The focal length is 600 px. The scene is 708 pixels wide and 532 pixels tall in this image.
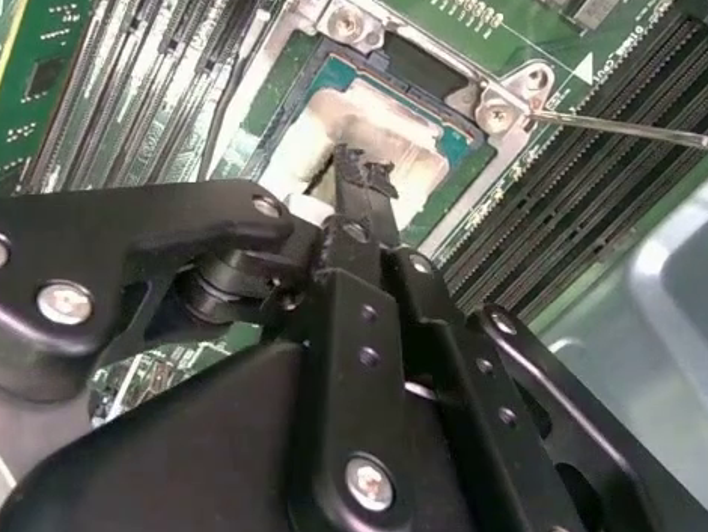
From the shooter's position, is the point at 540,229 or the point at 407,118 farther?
the point at 540,229

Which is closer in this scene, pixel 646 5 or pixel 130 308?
pixel 130 308

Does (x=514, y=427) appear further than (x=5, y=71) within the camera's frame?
No

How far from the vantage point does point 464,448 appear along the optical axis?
0.08 m

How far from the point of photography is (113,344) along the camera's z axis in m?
0.09

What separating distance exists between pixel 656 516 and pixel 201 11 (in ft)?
0.45

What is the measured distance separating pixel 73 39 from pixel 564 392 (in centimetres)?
13.1

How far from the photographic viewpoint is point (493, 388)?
94mm

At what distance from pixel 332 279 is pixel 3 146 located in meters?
0.09

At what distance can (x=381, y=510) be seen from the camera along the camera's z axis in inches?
2.45

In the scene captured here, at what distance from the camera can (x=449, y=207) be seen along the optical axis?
0.580 feet

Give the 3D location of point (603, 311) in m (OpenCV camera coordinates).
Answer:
(0.078, 0.014, 0.194)

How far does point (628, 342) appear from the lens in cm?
18.1

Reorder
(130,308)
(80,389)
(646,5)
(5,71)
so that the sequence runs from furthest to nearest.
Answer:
(646,5), (5,71), (130,308), (80,389)

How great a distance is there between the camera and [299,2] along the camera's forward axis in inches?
5.50

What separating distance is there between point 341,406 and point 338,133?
3.89 inches

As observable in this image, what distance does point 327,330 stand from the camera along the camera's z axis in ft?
0.28

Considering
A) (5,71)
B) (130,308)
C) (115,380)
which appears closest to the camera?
(130,308)

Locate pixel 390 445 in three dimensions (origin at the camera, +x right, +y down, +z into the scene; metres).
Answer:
(0.004, 0.021, 0.071)

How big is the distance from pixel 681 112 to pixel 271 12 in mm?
110

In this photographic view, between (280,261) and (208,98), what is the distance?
66 millimetres

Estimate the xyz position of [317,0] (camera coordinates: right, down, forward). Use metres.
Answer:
(-0.009, -0.064, 0.140)

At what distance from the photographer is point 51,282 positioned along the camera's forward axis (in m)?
0.07
